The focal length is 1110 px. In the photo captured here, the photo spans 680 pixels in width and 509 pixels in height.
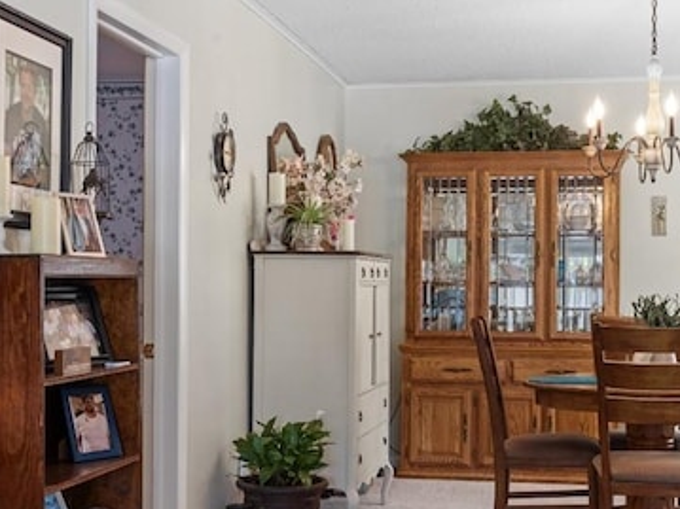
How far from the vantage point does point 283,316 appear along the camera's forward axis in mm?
5247

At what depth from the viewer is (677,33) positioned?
5.76 m

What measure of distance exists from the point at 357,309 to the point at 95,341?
2080mm

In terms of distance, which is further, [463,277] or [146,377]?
[463,277]

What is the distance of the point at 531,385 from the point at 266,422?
4.20ft

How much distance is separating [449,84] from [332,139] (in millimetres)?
913

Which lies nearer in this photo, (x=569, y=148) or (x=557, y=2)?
(x=557, y=2)

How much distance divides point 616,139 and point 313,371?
2674 millimetres

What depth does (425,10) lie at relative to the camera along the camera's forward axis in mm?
5341

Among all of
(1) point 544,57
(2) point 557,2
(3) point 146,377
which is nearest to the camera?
(3) point 146,377

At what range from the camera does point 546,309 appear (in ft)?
22.0

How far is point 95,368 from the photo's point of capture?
10.4 feet

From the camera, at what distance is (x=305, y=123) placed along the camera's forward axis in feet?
20.9

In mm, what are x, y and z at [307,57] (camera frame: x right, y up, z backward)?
(-182, 1124, -6361)

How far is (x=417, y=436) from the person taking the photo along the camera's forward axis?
669 cm

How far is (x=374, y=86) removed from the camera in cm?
738

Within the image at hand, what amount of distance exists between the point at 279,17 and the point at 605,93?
2.51m

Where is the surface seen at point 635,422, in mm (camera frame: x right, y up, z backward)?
(1095, -625, -4040)

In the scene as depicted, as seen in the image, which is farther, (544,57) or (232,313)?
(544,57)

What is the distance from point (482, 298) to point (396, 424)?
1.03m

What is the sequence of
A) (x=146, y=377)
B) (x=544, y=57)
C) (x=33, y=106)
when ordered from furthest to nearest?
(x=544, y=57) → (x=146, y=377) → (x=33, y=106)

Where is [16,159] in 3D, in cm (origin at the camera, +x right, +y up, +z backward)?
(-89, 26, -310)

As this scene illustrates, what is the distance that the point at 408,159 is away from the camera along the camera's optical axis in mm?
6914
